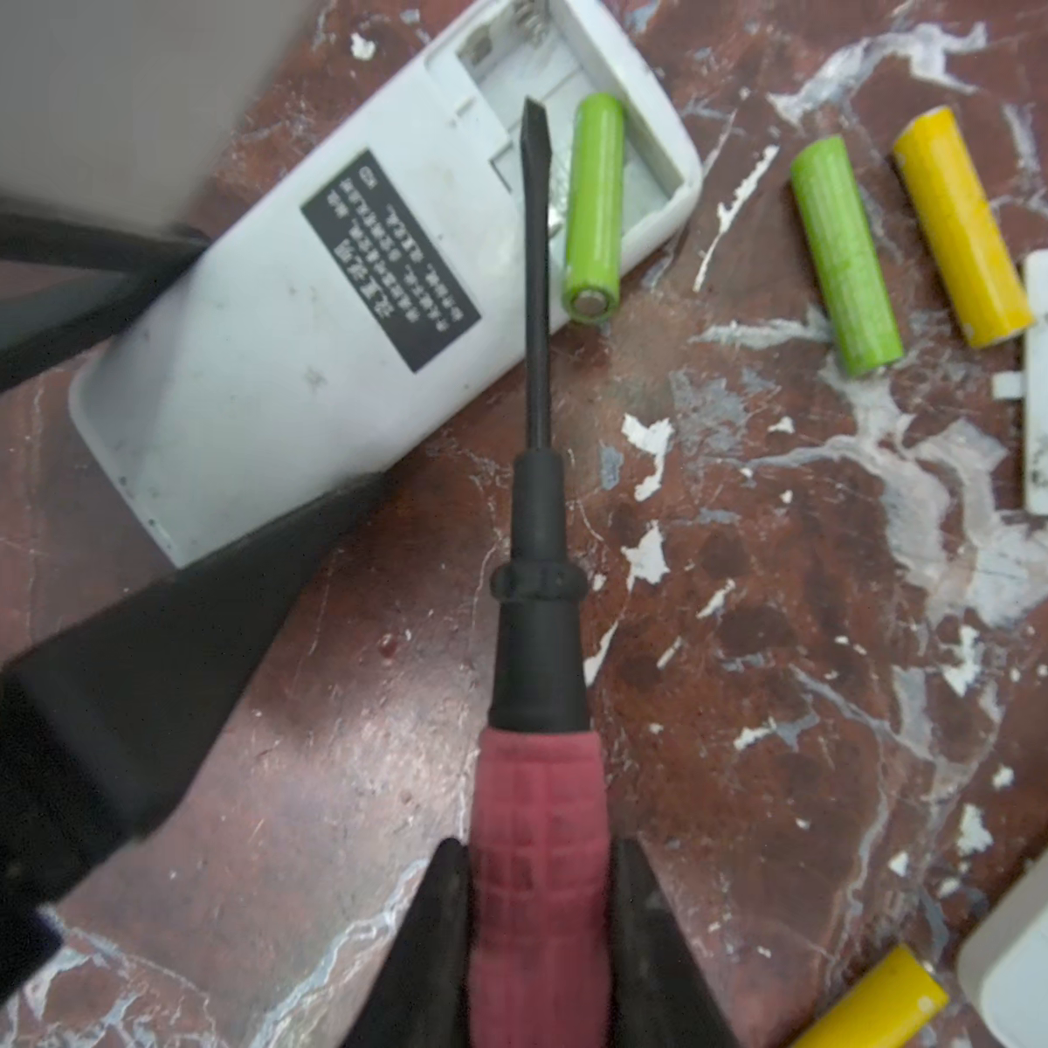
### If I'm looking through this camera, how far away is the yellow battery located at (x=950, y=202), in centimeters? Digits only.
11.3

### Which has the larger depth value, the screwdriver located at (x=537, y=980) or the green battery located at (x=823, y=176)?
green battery

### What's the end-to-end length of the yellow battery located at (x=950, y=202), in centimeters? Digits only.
4.3

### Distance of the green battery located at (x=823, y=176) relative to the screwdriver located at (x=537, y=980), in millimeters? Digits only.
137

